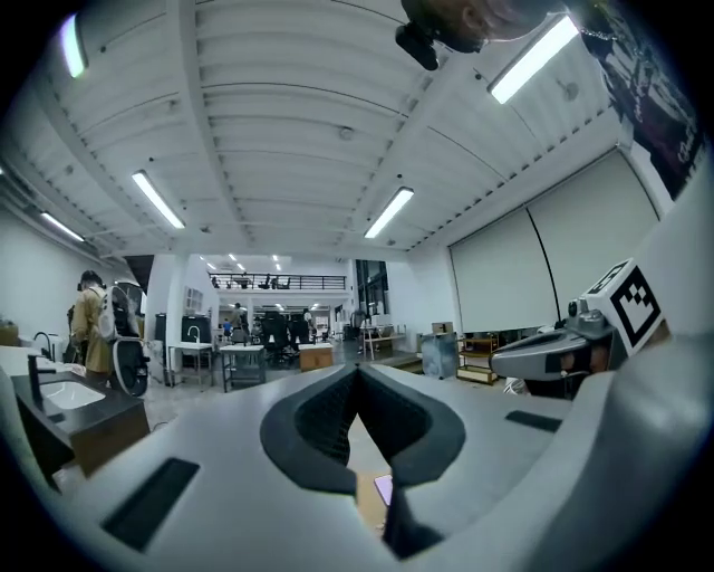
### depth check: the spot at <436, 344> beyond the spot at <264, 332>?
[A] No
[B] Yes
[A]

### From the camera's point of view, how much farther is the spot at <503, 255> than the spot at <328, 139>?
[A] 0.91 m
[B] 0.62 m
[A]

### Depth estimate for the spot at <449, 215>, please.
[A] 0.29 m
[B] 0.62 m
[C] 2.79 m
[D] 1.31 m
[C]

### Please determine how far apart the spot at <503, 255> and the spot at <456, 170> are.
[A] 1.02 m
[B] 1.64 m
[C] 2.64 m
[B]

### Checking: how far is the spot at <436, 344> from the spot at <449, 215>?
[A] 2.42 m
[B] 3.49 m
[A]

